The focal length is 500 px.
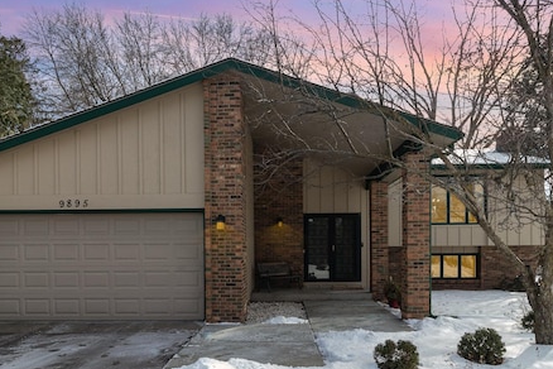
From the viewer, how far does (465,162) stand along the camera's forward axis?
7.11 m

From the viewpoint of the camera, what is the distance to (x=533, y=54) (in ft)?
22.2

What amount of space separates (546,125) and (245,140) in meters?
5.53

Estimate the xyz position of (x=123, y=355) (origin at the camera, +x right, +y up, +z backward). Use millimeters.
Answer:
(-2218, -2465, -7255)

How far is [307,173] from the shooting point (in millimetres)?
14230

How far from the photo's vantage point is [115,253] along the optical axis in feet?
31.6

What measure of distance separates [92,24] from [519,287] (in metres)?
22.3

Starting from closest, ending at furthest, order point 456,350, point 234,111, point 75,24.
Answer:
point 456,350
point 234,111
point 75,24

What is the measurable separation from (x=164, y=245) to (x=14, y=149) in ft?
11.0

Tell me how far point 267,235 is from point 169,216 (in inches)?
204

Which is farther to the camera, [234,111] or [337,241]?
[337,241]

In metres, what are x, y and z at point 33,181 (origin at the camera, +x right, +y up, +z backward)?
(-4.62, 0.06, -9.41)

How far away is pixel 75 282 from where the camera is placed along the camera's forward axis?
379 inches

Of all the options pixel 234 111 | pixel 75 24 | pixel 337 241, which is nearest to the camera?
pixel 234 111

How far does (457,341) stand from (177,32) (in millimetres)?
21294

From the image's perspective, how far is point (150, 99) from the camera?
9.20 meters

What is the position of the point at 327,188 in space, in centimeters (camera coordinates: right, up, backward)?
(144, -12, -1430)

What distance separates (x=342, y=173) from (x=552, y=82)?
7774 millimetres

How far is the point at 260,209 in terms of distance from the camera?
14485 millimetres

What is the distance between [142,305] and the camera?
9.63m

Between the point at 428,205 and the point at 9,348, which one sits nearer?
the point at 9,348

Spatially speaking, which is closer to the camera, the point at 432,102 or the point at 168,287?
the point at 432,102

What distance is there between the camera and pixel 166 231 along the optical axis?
9.60m
